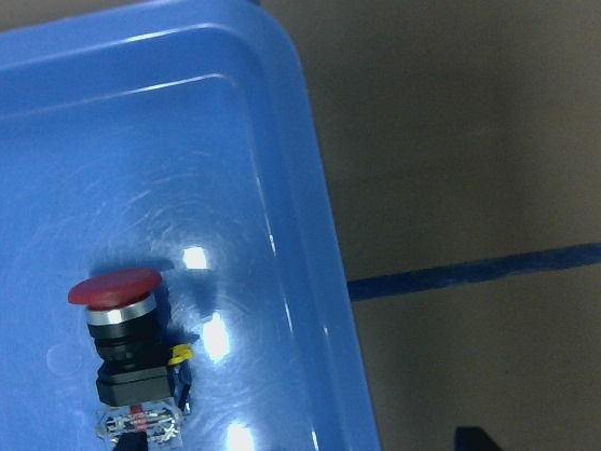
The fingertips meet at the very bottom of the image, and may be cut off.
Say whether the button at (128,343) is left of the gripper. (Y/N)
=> Y
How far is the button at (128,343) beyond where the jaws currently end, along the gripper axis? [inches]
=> 2.0 in
